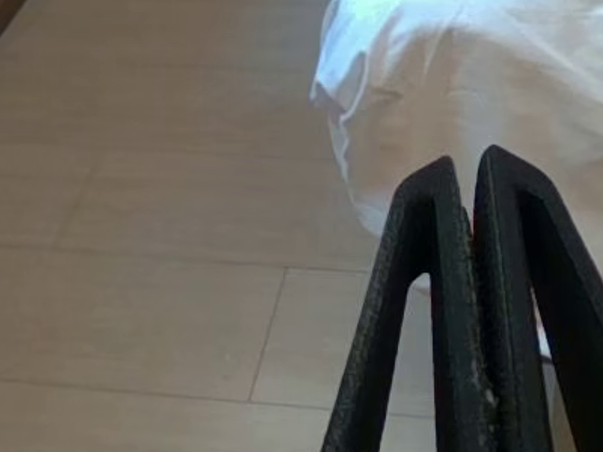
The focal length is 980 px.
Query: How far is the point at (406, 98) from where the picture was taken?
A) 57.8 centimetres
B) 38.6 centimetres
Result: A
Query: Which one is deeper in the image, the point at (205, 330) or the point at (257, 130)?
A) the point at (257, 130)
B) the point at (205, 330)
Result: A
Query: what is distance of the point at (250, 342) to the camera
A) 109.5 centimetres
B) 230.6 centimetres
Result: A
